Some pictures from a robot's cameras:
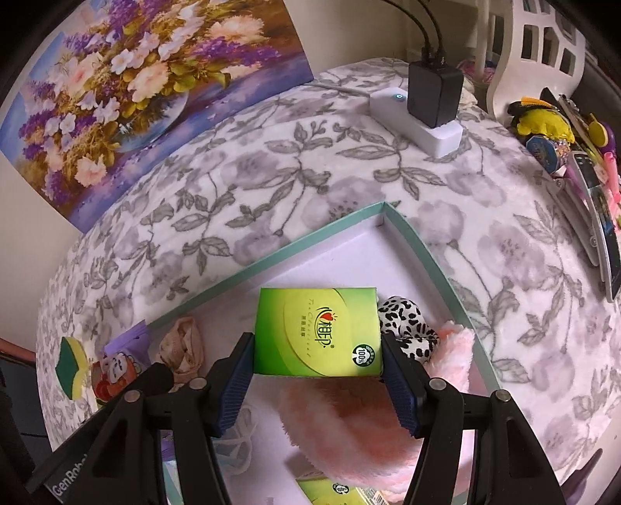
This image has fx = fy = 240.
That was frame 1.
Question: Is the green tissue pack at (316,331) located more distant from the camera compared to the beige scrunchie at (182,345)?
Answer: No

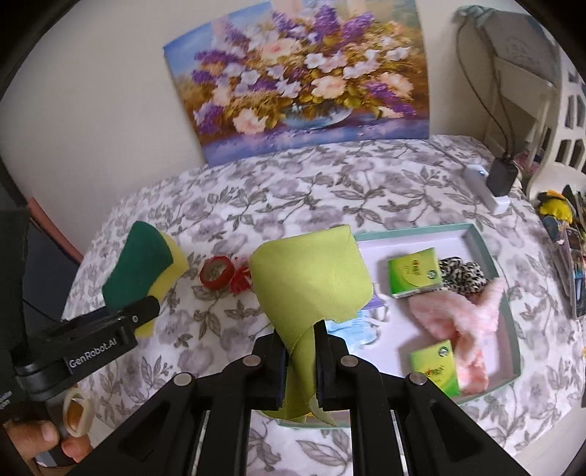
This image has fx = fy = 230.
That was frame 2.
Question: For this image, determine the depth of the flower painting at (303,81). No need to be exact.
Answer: Looks like 39 cm.

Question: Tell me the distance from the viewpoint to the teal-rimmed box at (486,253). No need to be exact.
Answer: Looks like 23 cm.

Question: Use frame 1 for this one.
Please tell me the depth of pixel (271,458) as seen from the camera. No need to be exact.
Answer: Pixel (271,458) sits about 15 cm away.

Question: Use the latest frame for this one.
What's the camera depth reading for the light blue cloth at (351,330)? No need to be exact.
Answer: 22 cm or so.

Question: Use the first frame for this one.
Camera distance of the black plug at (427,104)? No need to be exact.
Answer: It's 17 cm away.

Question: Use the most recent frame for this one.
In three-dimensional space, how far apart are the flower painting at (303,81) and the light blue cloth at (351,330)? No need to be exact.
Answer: Around 50 cm.

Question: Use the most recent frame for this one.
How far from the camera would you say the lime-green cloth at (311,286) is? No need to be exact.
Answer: Depth: 11 cm.

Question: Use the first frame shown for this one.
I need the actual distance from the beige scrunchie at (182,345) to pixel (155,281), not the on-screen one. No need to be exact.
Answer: Roughly 11 cm.

